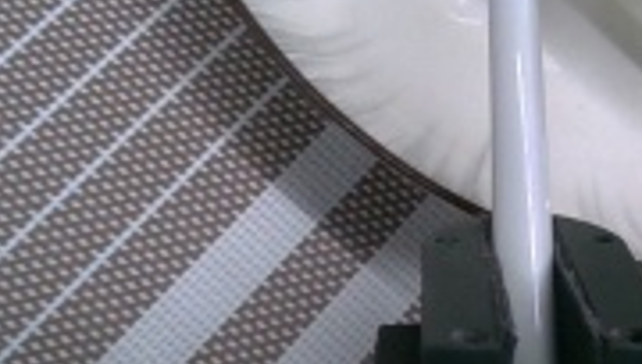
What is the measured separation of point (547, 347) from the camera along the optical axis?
0.280 ft

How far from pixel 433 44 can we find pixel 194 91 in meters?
0.045

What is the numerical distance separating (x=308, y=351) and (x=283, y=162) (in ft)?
0.114

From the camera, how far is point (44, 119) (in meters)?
0.148

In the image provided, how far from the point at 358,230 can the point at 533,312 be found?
59 millimetres

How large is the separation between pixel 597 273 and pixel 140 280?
85 millimetres

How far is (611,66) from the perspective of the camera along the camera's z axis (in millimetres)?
145

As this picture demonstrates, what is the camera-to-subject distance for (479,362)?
7.3 cm

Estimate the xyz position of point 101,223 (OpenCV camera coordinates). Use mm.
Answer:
(-38, 7, 144)

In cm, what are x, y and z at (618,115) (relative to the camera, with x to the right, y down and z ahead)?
(5.7, -1.3, 14.2)

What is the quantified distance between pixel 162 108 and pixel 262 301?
4.0cm

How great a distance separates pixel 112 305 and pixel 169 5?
5.6 cm

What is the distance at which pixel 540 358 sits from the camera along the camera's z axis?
0.278 ft

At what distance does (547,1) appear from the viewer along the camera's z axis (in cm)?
14.8

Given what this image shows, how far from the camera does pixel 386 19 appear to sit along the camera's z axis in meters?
0.144

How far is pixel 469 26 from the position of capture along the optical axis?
0.146 meters

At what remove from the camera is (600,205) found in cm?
13.0

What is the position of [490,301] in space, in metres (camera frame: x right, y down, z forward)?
(0.018, 0.013, 0.081)
